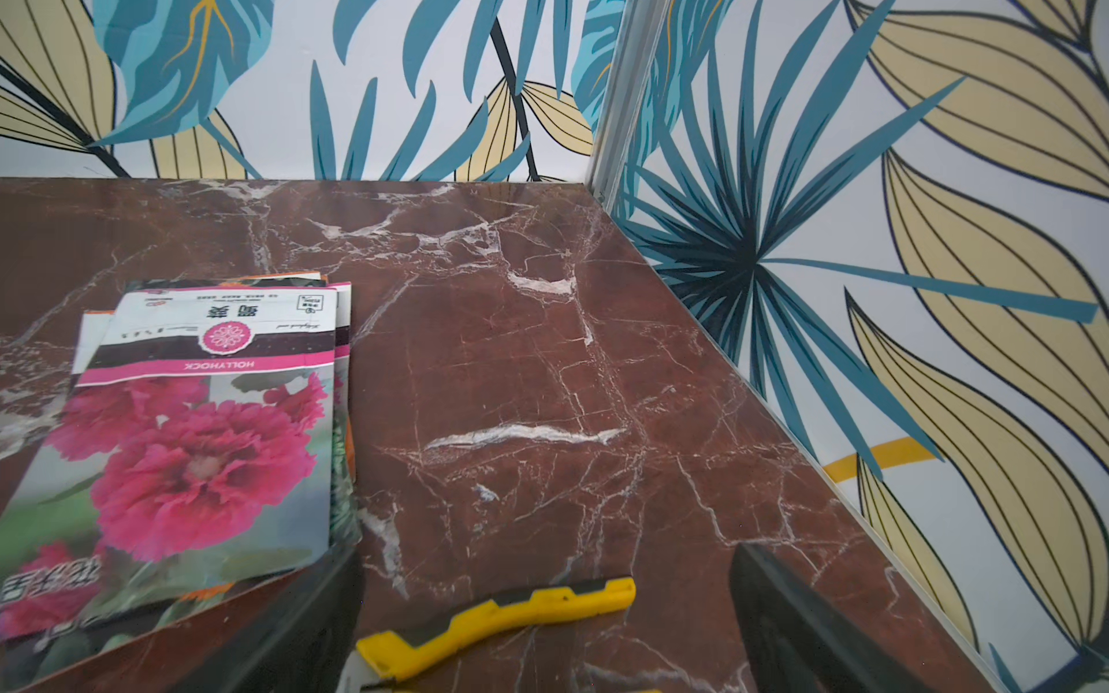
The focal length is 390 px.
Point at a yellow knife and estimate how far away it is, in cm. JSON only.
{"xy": [499, 618], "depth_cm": 16.9}
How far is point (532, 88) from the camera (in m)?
0.47
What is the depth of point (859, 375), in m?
0.29
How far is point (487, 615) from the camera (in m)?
0.17
